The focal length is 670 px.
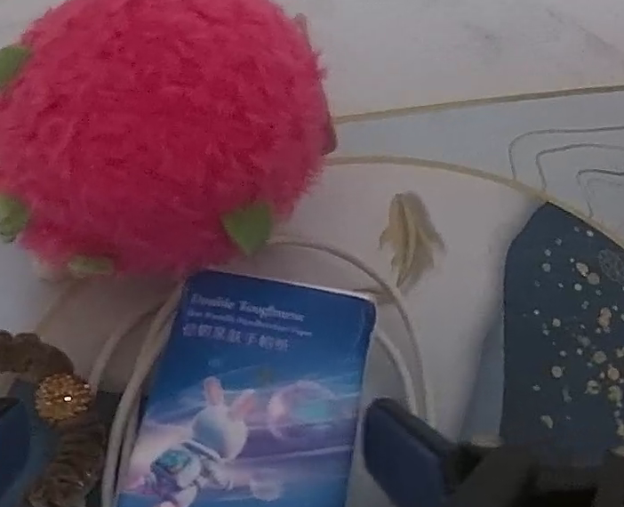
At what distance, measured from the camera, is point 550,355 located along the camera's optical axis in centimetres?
19.5

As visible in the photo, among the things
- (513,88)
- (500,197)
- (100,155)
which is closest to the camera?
(100,155)

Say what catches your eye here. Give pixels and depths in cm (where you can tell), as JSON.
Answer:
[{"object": "blue tissue pack", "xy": [247, 423], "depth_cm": 14.6}, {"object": "looped white cable", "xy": [403, 352]}, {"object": "brown scrunchie", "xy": [29, 423]}]

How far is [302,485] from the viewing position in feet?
0.460

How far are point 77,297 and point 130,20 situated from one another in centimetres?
8.9

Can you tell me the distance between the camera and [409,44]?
277 mm

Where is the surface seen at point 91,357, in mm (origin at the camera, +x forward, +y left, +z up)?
(182, 63, -30)

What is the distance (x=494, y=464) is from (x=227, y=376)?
0.246 ft

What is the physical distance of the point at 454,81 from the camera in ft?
0.869

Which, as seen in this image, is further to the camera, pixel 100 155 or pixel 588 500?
pixel 100 155

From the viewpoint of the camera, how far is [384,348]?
191mm

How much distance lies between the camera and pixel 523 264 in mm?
214

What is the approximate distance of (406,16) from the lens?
289 millimetres

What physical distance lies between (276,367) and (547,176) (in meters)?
0.140

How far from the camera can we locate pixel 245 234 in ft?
0.514

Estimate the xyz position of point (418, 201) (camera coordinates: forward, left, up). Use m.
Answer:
(0.226, -0.037, 0.018)

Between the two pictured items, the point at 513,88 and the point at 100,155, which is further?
the point at 513,88

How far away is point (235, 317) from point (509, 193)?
0.394ft
